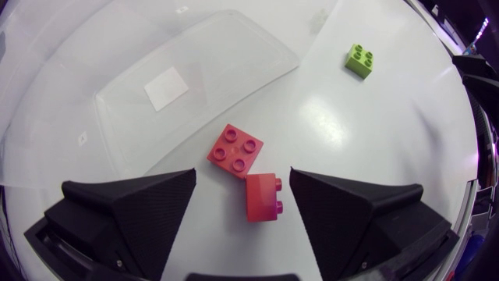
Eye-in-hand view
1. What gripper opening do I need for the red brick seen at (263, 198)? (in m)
0.020 meters
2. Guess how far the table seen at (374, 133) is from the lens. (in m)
0.152 meters
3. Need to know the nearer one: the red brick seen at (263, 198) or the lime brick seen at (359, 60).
the red brick
